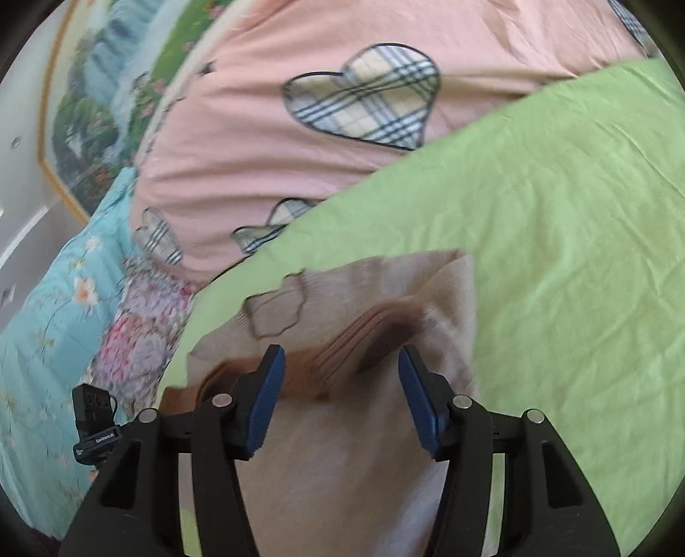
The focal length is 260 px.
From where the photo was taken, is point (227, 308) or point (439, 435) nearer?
point (439, 435)

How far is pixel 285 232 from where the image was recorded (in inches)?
17.75

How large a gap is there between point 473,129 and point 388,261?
0.213 m

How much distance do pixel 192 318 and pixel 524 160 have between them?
73.2 cm

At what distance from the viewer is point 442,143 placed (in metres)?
0.291

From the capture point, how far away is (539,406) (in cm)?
10.6

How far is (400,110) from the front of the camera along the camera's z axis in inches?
11.55

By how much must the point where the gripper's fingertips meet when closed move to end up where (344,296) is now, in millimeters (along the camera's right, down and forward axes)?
(3, -23, 149)

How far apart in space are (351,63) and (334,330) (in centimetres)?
32.8

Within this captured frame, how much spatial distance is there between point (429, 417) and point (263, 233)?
476 mm

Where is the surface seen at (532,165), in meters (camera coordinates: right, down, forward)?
(0.190, -0.118, 0.191)

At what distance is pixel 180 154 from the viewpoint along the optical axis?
38.1cm

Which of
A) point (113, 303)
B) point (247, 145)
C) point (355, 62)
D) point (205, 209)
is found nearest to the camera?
point (355, 62)

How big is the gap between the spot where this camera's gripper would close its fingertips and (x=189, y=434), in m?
0.082

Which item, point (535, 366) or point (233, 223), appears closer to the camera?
point (535, 366)

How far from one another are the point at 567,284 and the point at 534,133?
19.2cm

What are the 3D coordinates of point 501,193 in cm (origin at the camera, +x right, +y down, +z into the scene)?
(15.4, -8.7, 20.9)

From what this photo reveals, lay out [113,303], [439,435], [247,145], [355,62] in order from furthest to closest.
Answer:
[113,303], [247,145], [355,62], [439,435]

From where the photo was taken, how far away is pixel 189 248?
21.63 inches

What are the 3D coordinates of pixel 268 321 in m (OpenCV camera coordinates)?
(-0.096, 0.050, 0.343)

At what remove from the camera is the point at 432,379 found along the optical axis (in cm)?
8.9

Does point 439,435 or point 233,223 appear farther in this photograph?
point 233,223

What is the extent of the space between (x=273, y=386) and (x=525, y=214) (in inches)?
8.92

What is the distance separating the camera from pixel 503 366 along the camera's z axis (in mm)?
141

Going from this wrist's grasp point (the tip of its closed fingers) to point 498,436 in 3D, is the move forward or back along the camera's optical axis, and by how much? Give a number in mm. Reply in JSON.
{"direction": "back", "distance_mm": 66}

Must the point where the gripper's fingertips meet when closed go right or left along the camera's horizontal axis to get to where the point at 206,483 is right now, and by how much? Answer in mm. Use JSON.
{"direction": "left", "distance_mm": 33}

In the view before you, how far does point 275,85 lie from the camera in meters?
0.287
